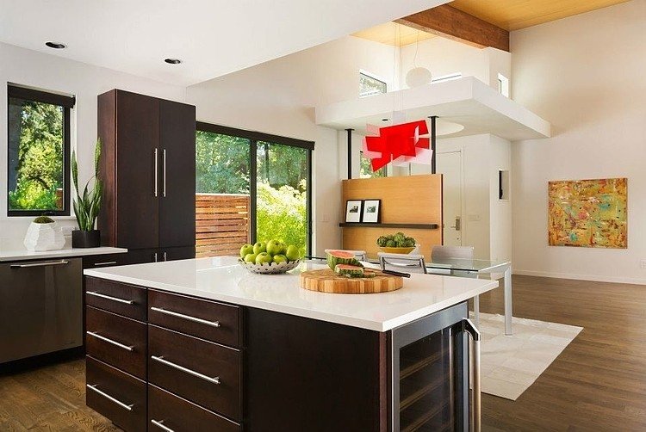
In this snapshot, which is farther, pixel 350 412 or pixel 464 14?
pixel 464 14

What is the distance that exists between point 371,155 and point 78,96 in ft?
9.62

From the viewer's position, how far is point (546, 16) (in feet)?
27.3

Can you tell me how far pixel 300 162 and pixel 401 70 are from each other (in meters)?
3.42

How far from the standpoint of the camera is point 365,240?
757cm

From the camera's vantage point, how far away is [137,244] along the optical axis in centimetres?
441

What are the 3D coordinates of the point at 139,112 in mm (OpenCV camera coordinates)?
(-1754, -990, 4465)

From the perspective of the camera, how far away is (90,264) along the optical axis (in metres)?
3.92

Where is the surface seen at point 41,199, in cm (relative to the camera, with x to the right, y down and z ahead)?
(-261, -16, 434)

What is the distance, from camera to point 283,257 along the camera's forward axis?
94.3 inches

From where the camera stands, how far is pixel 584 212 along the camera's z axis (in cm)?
831

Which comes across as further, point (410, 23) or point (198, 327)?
point (410, 23)

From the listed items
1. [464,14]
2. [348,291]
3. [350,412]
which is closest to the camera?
[350,412]

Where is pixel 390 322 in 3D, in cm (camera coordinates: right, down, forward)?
(20, 32, 141)

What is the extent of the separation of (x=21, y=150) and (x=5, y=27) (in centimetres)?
105

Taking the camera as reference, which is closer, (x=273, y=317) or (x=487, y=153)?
(x=273, y=317)

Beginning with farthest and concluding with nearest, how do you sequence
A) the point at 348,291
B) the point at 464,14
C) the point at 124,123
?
the point at 464,14, the point at 124,123, the point at 348,291

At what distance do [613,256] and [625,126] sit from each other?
2208 mm

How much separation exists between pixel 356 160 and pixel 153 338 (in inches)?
250

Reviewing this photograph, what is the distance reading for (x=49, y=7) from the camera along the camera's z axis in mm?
3334

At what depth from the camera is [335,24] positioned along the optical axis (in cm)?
369

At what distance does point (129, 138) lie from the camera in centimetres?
440

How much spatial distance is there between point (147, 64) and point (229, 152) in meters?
1.72
